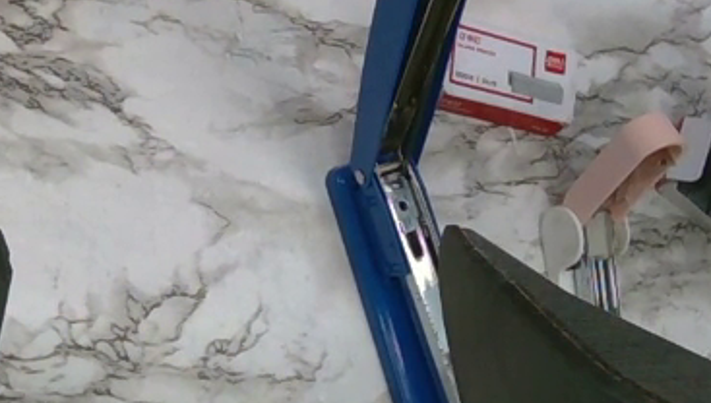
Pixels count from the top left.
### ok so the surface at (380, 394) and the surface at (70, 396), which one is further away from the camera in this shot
the surface at (380, 394)

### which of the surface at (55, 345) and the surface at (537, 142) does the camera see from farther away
the surface at (537, 142)

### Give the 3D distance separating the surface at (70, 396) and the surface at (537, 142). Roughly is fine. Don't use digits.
twenty-three centimetres

